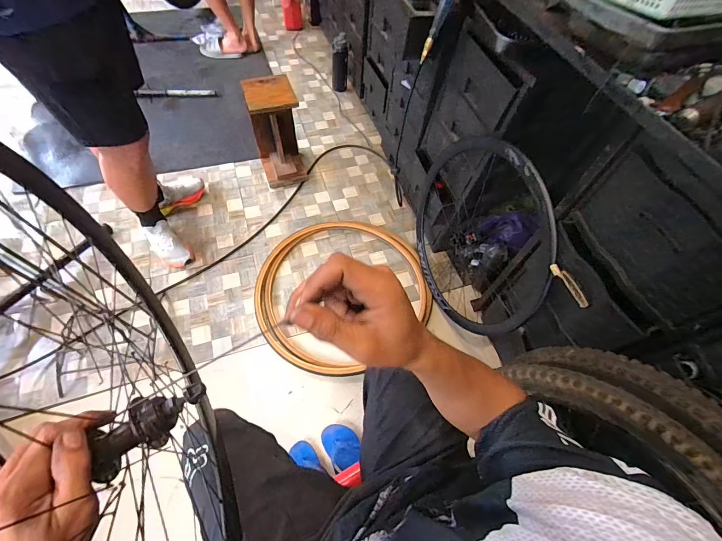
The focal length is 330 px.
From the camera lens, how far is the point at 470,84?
3.343 ft

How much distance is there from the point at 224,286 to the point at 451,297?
884mm

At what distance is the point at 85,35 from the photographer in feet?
2.501

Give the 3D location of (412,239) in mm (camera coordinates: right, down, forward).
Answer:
(228, -135, 1470)

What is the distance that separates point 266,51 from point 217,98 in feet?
1.850

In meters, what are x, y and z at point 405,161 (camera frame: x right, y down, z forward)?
(0.196, -0.477, 1.457)

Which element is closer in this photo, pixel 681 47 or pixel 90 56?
pixel 681 47

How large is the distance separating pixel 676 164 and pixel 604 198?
0.164m

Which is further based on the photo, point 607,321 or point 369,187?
point 369,187

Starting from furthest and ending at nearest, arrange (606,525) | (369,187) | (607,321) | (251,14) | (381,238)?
1. (251,14)
2. (369,187)
3. (381,238)
4. (607,321)
5. (606,525)

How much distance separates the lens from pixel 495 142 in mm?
978

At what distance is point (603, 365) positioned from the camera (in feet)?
2.138

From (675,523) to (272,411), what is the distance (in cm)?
103.7

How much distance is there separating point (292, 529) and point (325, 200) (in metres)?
1.272

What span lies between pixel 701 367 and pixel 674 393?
74mm

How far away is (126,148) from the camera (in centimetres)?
93.2

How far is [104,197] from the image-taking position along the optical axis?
1507 millimetres

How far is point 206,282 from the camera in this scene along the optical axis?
1.301 m

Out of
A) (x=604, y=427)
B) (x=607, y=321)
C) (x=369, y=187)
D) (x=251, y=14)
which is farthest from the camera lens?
(x=251, y=14)

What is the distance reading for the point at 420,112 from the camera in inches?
51.10

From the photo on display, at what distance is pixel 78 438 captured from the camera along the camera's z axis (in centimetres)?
27.4

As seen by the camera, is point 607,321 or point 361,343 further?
point 607,321

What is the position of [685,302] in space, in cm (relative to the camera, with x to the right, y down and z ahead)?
(58.4, 5.8, 60.1)
